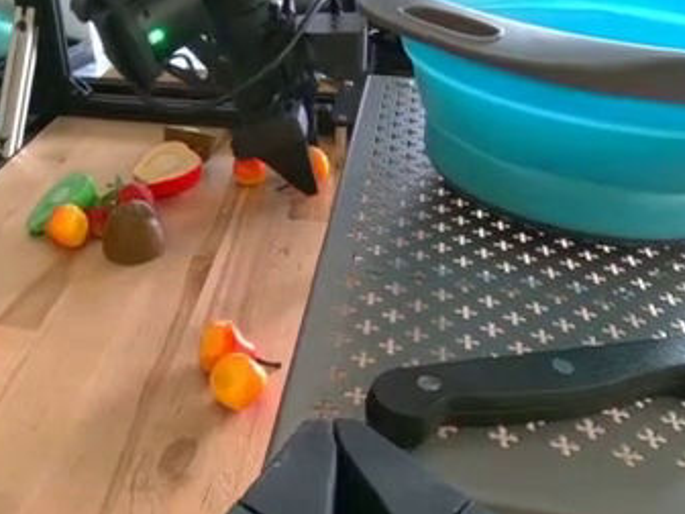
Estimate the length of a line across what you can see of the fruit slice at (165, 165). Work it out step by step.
Physical size ~ 4.8 cm
Endpoints: (150, 150), (188, 188)
Apparent size = sqrt((188 - 150)**2 + (188 - 150)**2) = 54 px
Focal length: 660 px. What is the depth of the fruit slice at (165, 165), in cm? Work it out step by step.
Distance from the camera = focal length * physical size / apparent size = 660 * 4.8 / 54 = 58.7 cm
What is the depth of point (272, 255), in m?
0.497
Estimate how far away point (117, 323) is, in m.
0.430
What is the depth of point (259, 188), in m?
0.586
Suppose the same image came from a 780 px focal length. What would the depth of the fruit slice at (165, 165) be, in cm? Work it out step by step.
Distance from the camera = focal length * physical size / apparent size = 780 * 4.8 / 54 = 69.3 cm
